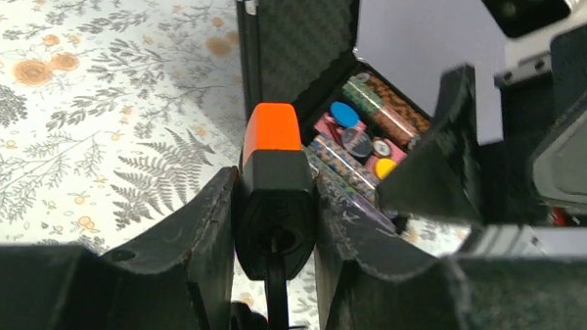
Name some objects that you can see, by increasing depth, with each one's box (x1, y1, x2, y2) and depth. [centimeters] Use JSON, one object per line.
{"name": "black poker chip", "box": [341, 127, 373, 159], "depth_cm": 63.9}
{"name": "blue poker chip", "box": [330, 102, 360, 128], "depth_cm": 66.1}

